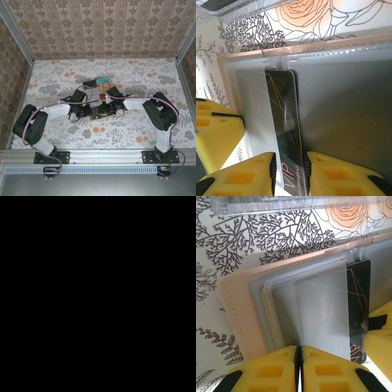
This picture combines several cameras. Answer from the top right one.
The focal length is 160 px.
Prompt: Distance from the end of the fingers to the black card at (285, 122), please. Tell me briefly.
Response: The black card at (285, 122) sits 2 cm from the gripper's fingertips.

